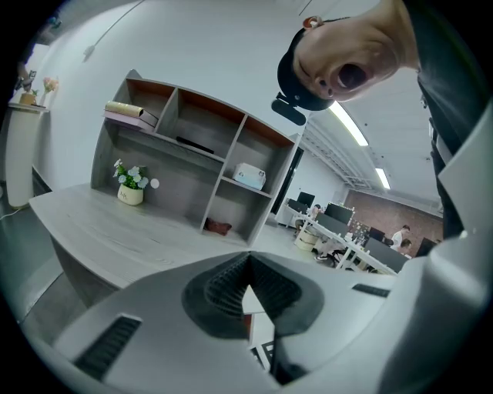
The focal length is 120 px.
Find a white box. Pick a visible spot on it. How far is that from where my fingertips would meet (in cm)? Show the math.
Where the fingertips would meet: at (255, 249), depth ≈ 11.0 cm
White box: at (250, 176), depth ≈ 50.1 cm
Forward = object depth − fingertip depth = 50.1 − 11.0 = 39.1 cm
Right of the fingertips ≈ 0.7 cm
Down from the fingertips ≈ -14.2 cm
Straight-line distance = √(forward² + right² + down²) = √(39.1² + 0.7² + (-14.2)²) = 41.6 cm
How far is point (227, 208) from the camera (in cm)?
59.8
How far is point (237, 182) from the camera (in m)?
0.459
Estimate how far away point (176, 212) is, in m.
0.538
